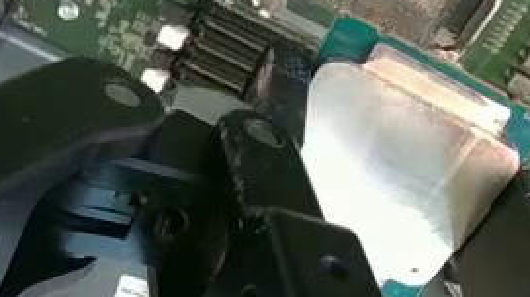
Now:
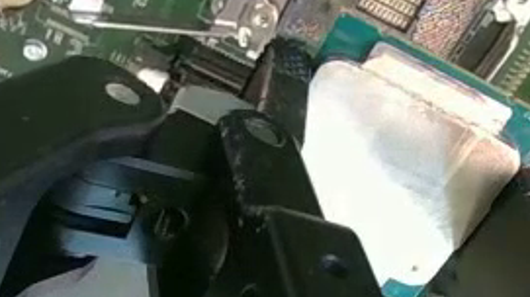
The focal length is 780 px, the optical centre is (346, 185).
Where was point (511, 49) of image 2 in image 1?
[495, 8]
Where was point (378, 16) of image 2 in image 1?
out of view
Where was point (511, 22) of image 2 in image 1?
out of view
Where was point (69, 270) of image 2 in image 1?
on the gripper
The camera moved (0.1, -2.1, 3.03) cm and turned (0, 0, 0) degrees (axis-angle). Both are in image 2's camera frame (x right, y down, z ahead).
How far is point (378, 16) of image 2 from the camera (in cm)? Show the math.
Same point in image 1: out of view, so can't triangulate
Estimated depth ≈ 25.5 cm
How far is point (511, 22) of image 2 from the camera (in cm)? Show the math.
Same point in image 1: out of view, so can't triangulate
Estimated depth ≈ 25.7 cm
